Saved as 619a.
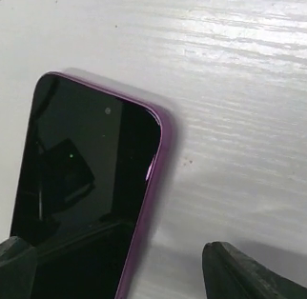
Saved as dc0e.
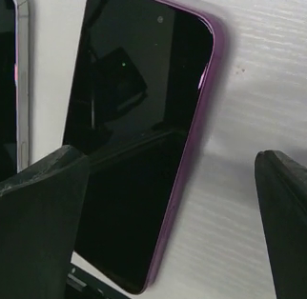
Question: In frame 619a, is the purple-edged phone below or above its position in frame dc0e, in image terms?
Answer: Below.

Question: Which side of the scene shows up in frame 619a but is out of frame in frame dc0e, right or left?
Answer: Right.

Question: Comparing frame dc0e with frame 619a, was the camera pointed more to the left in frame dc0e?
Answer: Yes.

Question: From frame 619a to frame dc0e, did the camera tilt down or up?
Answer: Down.

